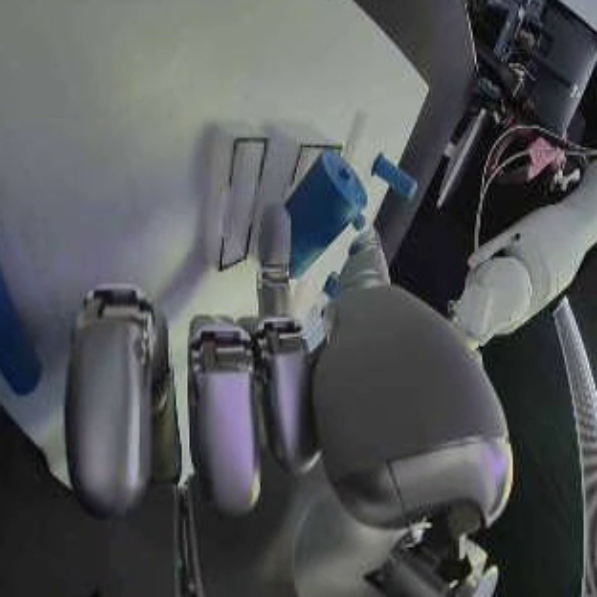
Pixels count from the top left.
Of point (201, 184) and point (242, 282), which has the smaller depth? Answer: point (201, 184)
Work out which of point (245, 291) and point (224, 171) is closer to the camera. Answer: point (224, 171)
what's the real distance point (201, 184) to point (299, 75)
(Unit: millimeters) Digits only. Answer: 65
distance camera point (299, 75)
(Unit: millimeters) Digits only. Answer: 110
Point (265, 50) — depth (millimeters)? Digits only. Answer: 89
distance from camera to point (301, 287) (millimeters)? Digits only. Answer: 251
